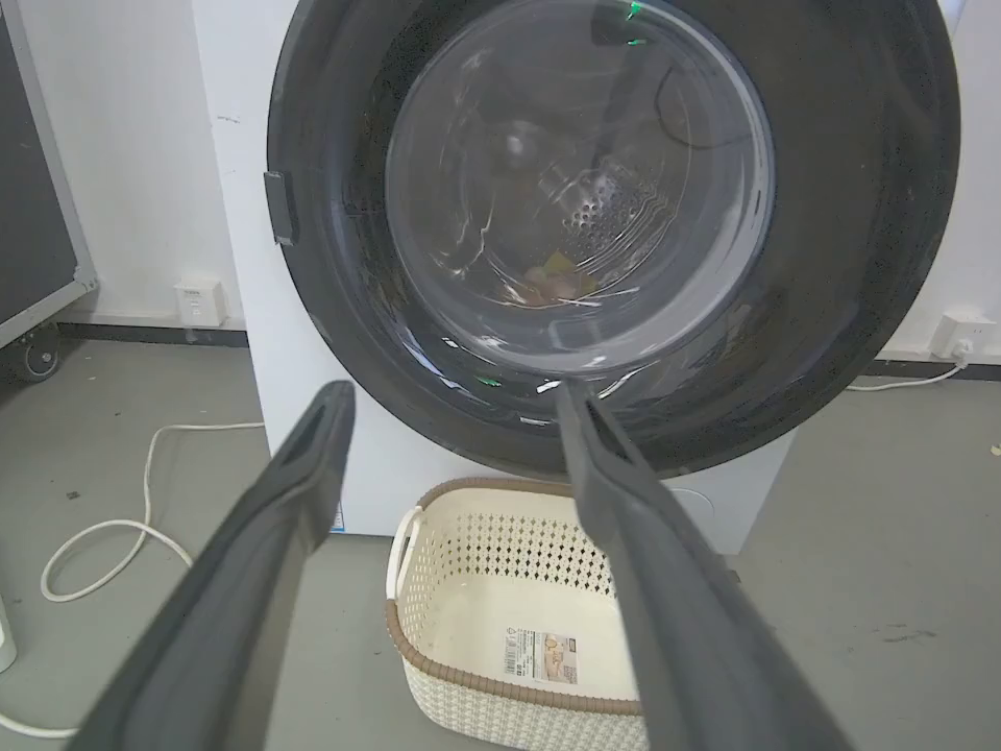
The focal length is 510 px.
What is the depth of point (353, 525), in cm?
69.1
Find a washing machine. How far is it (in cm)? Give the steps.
Pixel: (606, 194)
Opposite edges: (239, 276), (925, 276)
Span in the image = 925 - 239 = 686 px
Physical span ≈ 59.2 cm
Distance = focal length * physical span / span in the image = 510 * 59.2 / 686 = 44.0 cm
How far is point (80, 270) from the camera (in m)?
1.11
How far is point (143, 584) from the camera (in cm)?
66.0
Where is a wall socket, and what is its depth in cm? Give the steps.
Pixel: (962, 326)
Opposite edges: (936, 328), (985, 345)
Span in the image = sqrt((985 - 936)^2 + (345 - 328)^2) = 52 px
Physical span ≈ 11.0 cm
Distance = focal length * physical span / span in the image = 510 * 11.0 / 52 = 107.9 cm
